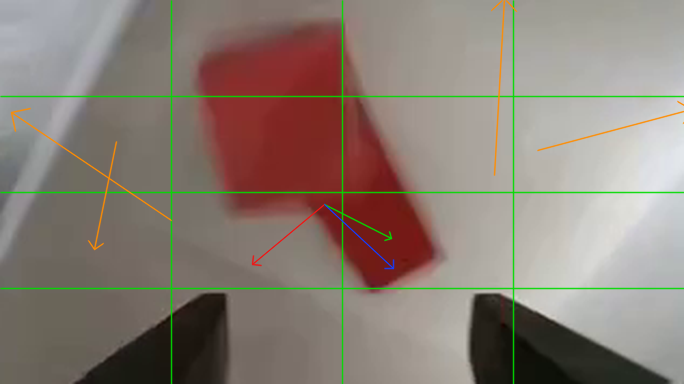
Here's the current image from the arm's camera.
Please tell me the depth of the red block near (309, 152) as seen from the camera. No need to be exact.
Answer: Close to 0.18 metres.
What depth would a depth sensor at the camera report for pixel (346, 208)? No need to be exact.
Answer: About 0.20 metres from the camera.
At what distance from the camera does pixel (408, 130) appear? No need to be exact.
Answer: Looks like 0.20 metres.
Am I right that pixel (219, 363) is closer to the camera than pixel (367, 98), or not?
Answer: Yes
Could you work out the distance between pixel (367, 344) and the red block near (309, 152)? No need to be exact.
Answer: The distance is about 0.08 metres.
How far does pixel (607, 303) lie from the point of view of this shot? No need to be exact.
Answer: Looks like 0.23 metres.
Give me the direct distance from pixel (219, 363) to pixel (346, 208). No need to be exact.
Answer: Close to 0.11 metres.
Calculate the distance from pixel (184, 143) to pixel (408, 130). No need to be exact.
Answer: 0.06 metres or so.
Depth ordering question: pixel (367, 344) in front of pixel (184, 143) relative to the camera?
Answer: No
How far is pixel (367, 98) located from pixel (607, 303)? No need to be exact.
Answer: Looks like 0.11 metres.
